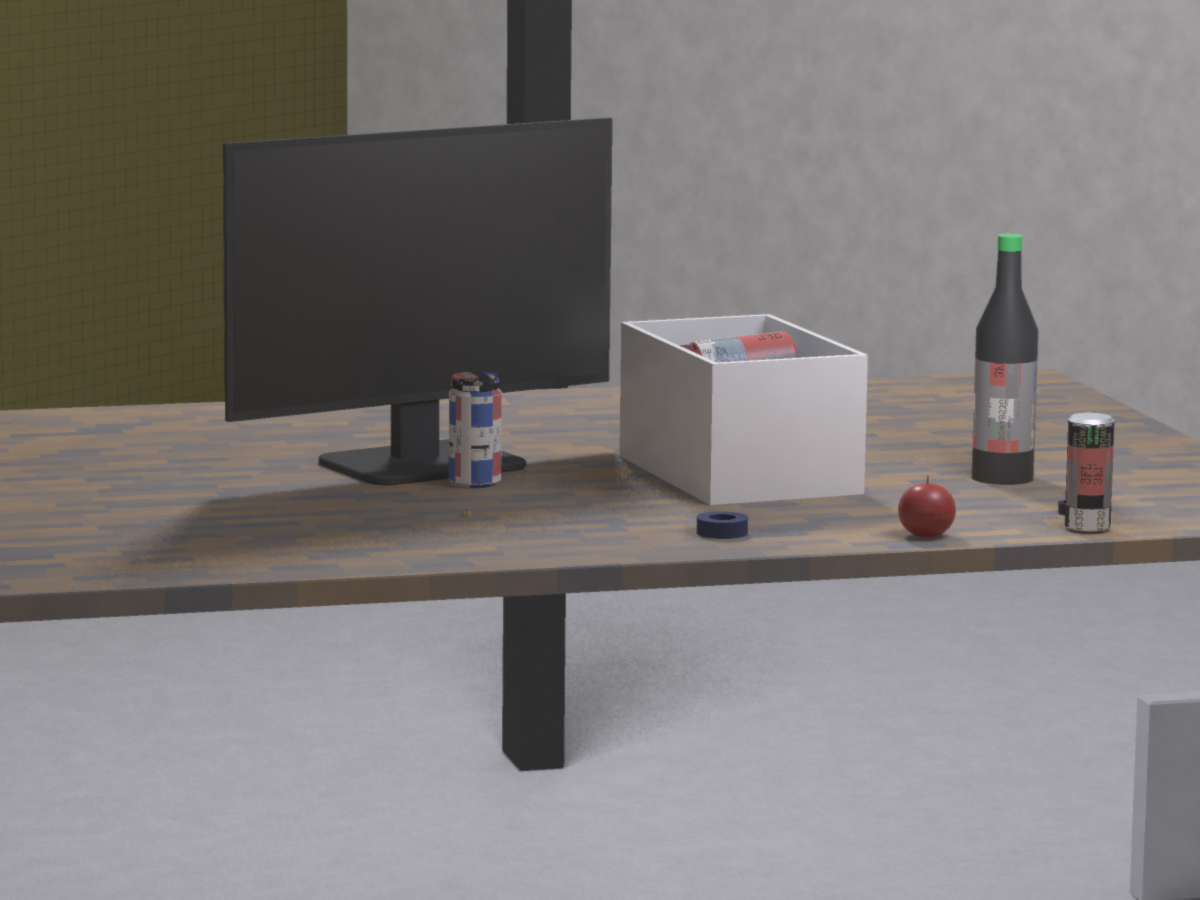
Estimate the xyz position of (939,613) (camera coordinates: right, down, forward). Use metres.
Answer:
(0.649, 0.312, 7.888)

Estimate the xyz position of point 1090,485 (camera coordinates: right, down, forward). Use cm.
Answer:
(56.4, 4.1, 475.2)

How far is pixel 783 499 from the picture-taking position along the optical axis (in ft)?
16.18

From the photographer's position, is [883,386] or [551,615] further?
[551,615]

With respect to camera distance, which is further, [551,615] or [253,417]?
[551,615]

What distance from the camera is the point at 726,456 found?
192.61 inches

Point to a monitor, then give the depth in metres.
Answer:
(414, 275), 5.041 metres

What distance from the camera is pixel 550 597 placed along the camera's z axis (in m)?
6.74

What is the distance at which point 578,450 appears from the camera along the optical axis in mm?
5202

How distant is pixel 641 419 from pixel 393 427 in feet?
1.00

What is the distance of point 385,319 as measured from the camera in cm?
503.0

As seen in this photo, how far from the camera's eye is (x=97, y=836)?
6.41 m

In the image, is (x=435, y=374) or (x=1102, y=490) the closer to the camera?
(x=1102, y=490)

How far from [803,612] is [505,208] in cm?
289.9

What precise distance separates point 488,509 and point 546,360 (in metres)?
0.36

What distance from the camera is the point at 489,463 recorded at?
16.297 feet

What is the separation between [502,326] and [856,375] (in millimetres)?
472

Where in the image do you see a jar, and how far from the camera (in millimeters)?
(475, 430), 4953 millimeters

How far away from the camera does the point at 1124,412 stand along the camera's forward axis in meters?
5.49
